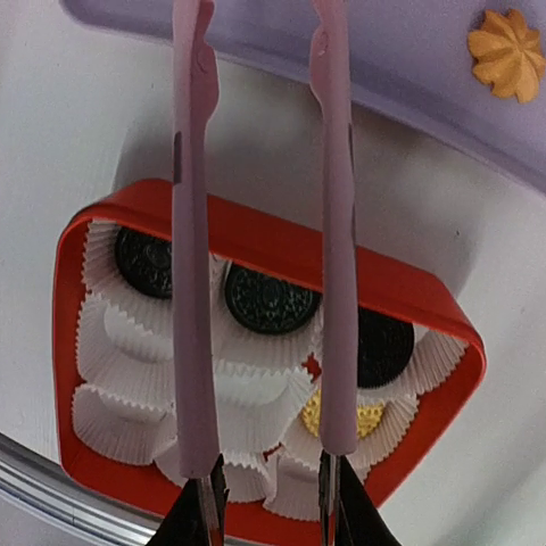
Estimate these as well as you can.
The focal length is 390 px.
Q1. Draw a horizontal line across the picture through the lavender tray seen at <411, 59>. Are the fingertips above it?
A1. No

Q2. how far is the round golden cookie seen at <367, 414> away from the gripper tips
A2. About 13.4 centimetres

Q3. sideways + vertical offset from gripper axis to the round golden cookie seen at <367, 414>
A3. 5.7 centimetres to the right, then 7.9 centimetres down

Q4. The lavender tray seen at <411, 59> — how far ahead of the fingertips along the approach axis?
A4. About 11.3 centimetres

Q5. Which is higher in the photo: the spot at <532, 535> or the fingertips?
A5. The fingertips

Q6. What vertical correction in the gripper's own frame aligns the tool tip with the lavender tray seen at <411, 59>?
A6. 10.7 centimetres up

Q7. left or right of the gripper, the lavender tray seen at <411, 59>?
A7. Right

